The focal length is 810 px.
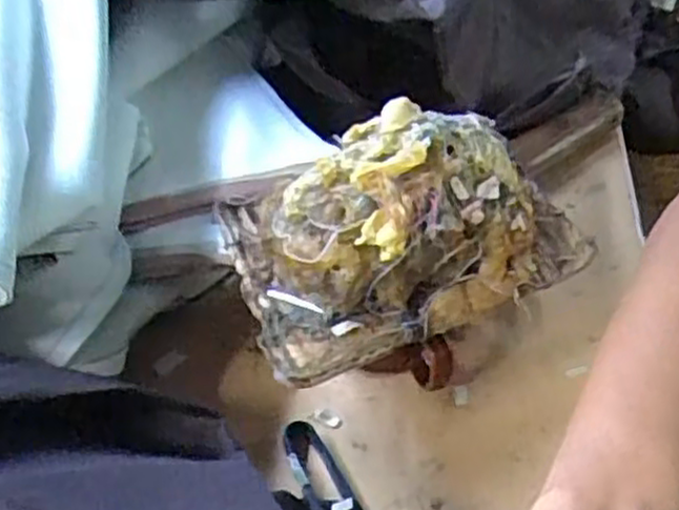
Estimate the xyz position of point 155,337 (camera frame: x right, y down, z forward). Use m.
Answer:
(-0.098, 0.045, 0.443)

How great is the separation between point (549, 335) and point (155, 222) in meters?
0.22

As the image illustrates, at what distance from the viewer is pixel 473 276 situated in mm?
368

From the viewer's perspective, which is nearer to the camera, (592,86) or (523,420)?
(523,420)

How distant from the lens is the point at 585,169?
21.57 inches

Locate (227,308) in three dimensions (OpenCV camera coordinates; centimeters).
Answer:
(-6.2, 3.1, 46.6)

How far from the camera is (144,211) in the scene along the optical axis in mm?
434

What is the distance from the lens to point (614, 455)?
0.734ft

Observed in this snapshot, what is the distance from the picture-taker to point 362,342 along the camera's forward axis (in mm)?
346

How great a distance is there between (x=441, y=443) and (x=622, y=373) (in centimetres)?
15.8

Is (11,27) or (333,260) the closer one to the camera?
(333,260)

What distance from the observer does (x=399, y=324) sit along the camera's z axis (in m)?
0.35

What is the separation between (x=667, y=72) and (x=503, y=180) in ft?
1.15

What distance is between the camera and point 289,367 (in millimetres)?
334

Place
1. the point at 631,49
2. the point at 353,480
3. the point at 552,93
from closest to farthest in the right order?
the point at 353,480 < the point at 552,93 < the point at 631,49

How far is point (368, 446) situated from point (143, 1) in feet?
0.99

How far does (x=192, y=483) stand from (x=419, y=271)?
5.28 inches

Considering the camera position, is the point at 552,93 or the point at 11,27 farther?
the point at 552,93

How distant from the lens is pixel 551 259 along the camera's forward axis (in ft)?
1.25

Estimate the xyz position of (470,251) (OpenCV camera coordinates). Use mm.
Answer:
(58, -1, 359)

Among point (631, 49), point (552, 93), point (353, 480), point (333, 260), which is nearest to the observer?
point (333, 260)

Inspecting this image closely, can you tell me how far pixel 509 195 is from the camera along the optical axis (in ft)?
1.19

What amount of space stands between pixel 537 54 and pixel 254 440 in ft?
1.17
